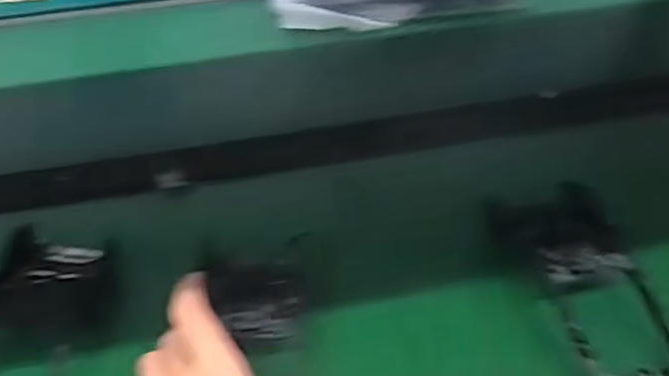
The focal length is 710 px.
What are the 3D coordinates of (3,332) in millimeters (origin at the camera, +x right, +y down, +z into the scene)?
(-231, 101, 481)

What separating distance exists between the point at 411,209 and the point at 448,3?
1.231 ft

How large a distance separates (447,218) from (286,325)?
185 mm

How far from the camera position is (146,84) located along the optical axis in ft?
3.20

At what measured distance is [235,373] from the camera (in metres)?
0.41

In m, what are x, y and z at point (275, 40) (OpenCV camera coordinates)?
(-0.082, -0.201, 0.944)

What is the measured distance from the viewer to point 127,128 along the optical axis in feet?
3.26

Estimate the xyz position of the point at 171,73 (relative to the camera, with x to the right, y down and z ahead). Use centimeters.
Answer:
(-23.1, -16.2, 97.0)

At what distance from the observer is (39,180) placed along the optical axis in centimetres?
65.5

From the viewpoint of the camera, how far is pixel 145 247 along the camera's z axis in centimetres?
53.0

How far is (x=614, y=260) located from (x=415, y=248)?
148 millimetres

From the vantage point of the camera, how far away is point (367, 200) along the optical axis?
62.6cm

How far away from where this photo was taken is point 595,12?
3.967 ft

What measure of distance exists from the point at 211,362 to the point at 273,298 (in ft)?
0.33

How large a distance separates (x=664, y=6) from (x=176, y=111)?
768 millimetres

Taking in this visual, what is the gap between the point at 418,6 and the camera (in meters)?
0.88

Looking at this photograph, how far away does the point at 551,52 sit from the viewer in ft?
4.07
